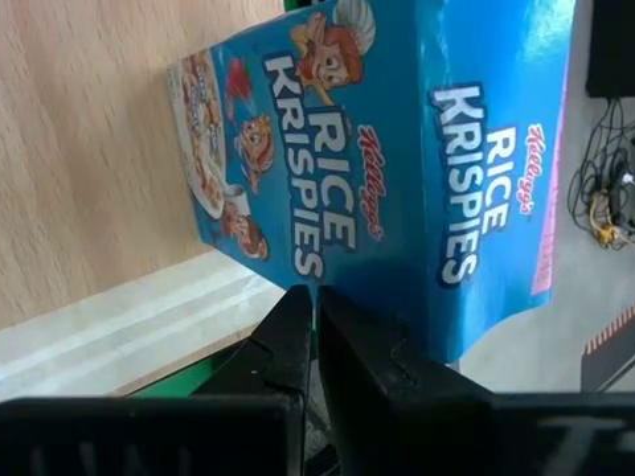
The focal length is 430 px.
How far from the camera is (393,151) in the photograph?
0.077 m

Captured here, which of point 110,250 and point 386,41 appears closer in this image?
point 386,41

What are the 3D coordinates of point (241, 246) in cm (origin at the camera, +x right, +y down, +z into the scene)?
(-2.6, 0.3, 14.4)

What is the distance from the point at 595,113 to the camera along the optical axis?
2.176 metres

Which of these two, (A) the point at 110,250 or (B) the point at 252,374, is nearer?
(B) the point at 252,374

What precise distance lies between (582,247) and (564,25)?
2729mm

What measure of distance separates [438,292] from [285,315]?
0.096 feet

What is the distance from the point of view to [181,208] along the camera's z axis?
17.2 cm

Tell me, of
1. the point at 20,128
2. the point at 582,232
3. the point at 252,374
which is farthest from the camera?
the point at 582,232

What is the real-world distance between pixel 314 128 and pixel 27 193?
0.109m

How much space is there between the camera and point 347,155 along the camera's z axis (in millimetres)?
87

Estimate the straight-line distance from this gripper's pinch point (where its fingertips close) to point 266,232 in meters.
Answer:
0.029

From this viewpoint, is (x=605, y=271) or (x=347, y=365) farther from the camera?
(x=605, y=271)

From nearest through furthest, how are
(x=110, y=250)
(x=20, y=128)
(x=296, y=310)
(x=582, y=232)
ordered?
1. (x=296, y=310)
2. (x=20, y=128)
3. (x=110, y=250)
4. (x=582, y=232)

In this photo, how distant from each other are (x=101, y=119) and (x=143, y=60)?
27 millimetres

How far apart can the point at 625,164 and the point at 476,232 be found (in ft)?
9.568

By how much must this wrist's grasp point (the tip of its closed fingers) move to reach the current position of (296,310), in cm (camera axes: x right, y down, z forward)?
(-0.5, -0.3, -2.0)

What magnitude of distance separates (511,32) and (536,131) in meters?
0.018

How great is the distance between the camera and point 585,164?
2235mm

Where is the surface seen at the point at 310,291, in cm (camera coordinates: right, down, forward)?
(-0.2, 1.4, 11.4)

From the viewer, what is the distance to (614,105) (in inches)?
88.61

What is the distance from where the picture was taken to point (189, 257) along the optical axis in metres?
0.179

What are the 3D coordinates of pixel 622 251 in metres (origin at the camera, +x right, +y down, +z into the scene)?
(1.805, 0.083, 2.714)

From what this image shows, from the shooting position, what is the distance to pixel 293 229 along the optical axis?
0.367 feet

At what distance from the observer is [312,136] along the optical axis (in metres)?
0.094

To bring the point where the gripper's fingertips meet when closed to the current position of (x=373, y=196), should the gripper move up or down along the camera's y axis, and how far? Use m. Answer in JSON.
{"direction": "up", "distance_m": 0.026}

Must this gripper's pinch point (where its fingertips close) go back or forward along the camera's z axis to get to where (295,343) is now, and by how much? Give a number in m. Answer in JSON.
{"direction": "back", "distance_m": 0.035}
